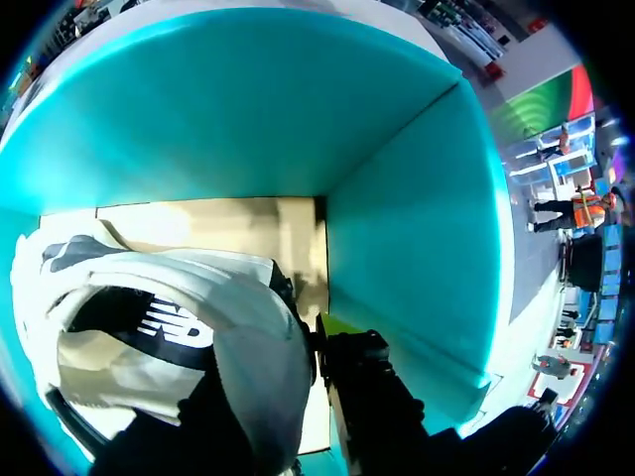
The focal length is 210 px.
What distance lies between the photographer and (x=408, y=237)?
0.244 feet

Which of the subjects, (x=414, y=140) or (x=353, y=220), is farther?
(x=353, y=220)

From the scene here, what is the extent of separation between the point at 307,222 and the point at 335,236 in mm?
27

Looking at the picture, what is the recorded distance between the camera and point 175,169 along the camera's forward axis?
9.1cm

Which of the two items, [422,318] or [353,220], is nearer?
[422,318]

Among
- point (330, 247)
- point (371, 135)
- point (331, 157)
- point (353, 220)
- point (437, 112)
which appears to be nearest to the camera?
point (437, 112)

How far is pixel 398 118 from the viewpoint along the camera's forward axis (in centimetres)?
6.3

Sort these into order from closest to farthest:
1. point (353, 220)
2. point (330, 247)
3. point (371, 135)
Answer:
point (371, 135)
point (353, 220)
point (330, 247)

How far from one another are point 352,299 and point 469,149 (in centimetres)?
10.5

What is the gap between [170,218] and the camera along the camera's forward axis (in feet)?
0.459

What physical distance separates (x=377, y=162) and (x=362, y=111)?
0.112 ft

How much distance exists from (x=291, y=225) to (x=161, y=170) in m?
0.100

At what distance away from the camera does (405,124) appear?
66 millimetres

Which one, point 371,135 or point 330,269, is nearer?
point 371,135

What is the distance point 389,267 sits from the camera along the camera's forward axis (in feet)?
0.287

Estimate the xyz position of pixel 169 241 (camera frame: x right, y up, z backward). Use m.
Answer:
(-0.110, -0.003, -0.138)

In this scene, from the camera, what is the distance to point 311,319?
0.522ft

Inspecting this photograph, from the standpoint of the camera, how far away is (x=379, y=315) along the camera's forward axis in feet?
0.310

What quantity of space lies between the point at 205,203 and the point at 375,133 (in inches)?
5.11

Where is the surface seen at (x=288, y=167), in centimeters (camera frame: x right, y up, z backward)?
(-1.1, 3.7, -10.6)

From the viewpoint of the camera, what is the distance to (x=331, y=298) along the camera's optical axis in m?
0.157

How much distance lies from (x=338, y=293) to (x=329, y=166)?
0.282 feet

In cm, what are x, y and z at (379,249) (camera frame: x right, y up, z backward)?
(3.3, -0.5, -9.5)
